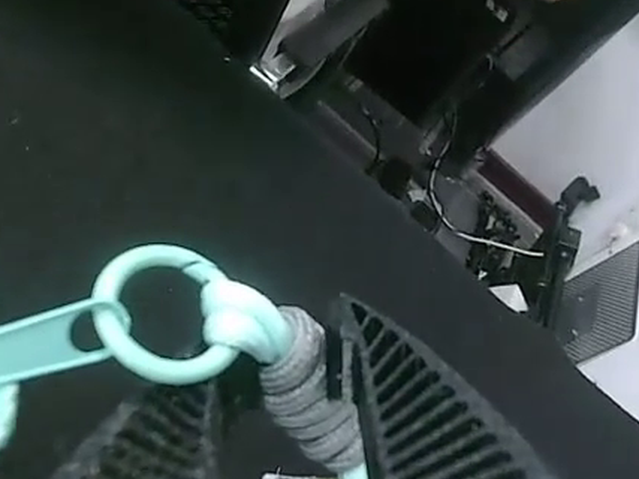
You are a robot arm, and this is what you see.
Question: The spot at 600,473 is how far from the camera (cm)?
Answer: It's 39.2 cm away.

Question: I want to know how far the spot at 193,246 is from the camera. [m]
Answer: Roughly 0.334 m from the viewpoint.

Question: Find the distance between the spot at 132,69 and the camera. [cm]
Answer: Roughly 37.0 cm.

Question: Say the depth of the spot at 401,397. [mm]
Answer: Maybe 105 mm.

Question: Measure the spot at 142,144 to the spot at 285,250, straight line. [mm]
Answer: Just about 90 mm.

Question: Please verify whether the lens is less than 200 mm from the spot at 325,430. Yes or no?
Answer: Yes

